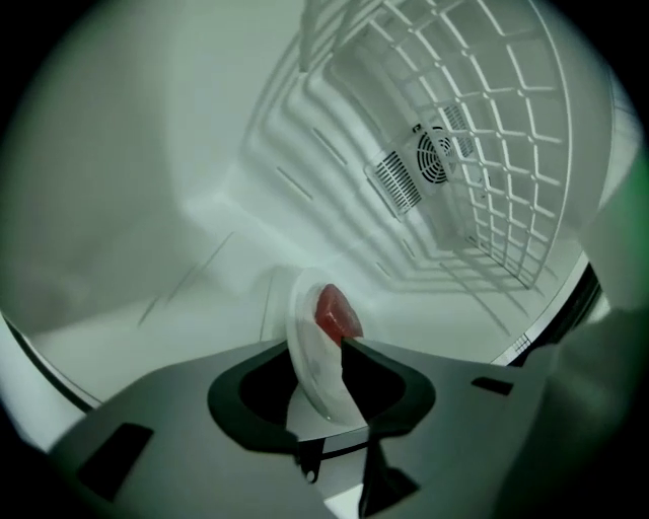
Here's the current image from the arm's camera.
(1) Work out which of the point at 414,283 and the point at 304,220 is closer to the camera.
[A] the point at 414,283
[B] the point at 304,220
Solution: [B] the point at 304,220
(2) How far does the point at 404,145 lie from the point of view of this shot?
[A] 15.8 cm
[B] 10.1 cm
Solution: [A] 15.8 cm
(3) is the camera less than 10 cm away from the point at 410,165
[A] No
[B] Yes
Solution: [A] No
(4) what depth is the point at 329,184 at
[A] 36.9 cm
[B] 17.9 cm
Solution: [B] 17.9 cm
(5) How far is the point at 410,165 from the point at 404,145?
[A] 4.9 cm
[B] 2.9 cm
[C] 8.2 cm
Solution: [B] 2.9 cm
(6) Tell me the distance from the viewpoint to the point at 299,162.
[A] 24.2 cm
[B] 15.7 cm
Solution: [B] 15.7 cm
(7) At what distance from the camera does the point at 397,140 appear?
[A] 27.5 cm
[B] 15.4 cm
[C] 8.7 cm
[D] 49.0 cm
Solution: [B] 15.4 cm
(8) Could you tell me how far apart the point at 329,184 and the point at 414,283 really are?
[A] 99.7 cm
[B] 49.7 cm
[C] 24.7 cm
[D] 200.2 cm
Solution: [C] 24.7 cm
